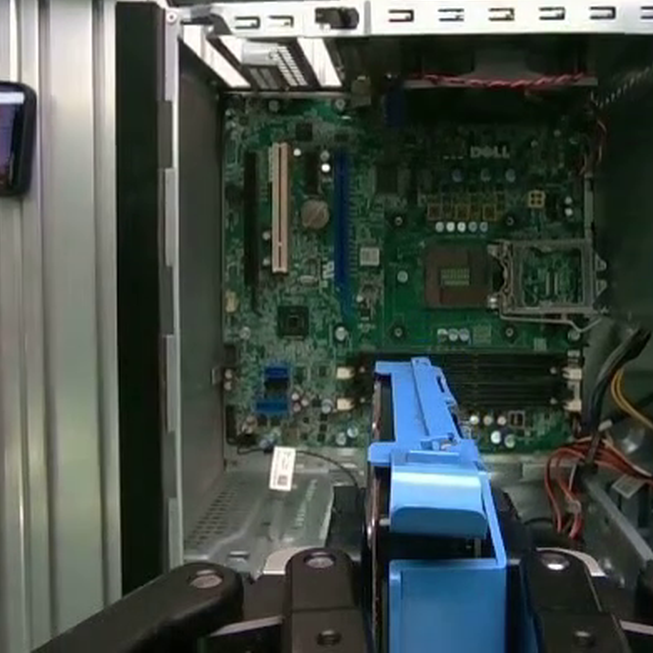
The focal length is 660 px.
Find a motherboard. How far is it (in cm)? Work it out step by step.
Position in the image: (396, 227)
Opposite edges: (224, 273), (595, 273)
Apparent size = 595 - 224 = 371 px
True size ≈ 24.6 cm
Depth = focal length * true size / apparent size = 660 * 24.6 / 371 = 43.8 cm
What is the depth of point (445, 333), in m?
0.448
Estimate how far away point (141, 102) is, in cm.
29.6
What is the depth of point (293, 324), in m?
0.450
